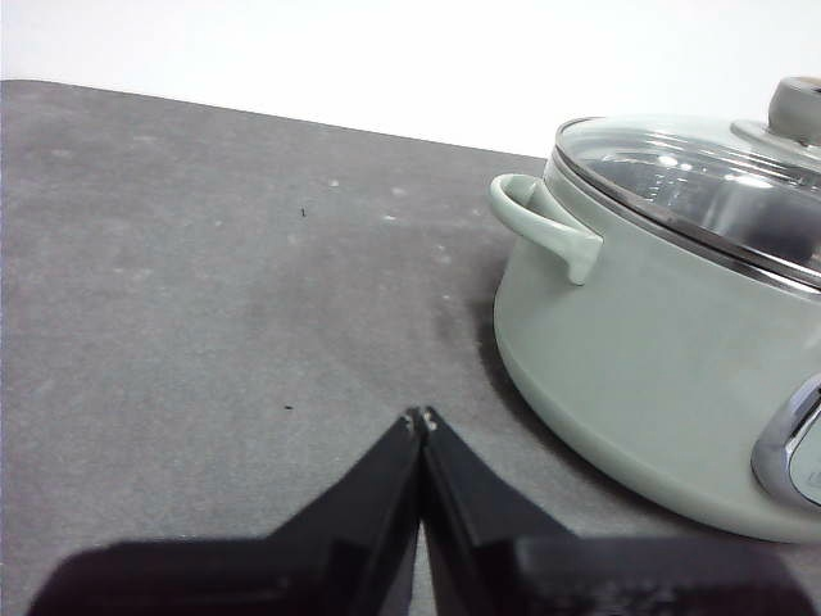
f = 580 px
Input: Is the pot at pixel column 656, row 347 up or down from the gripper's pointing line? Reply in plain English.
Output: To aim directly at the pot at pixel column 656, row 347, the end effector must shift, in its own frame, down.
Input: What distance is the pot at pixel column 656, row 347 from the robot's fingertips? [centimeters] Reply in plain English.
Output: The gap from the gripper tips to the pot at pixel column 656, row 347 is around 15.1cm.
